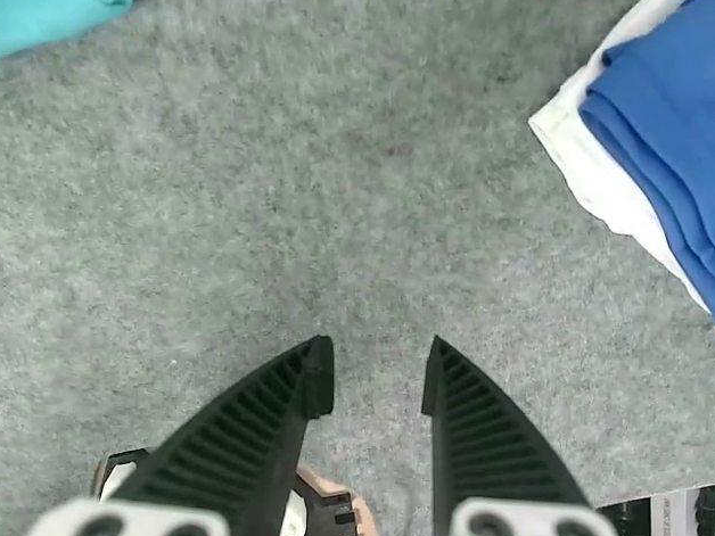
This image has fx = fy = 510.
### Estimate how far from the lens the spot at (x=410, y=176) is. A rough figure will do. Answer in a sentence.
It's 9 in away.

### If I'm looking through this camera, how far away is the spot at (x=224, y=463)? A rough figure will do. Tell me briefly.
Depth: 3 in.

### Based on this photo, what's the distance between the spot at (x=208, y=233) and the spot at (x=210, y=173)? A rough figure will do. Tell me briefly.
Around 1 in, point to point.

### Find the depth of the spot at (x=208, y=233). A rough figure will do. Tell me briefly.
Close to 9 in.

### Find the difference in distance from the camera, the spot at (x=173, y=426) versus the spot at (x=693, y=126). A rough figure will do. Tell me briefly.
Something like 3 in.

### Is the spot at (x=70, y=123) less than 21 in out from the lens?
yes

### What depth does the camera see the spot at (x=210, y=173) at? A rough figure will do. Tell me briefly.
Looks like 9 in.

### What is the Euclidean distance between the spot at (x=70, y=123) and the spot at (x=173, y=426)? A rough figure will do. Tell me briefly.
Looks like 6 in.

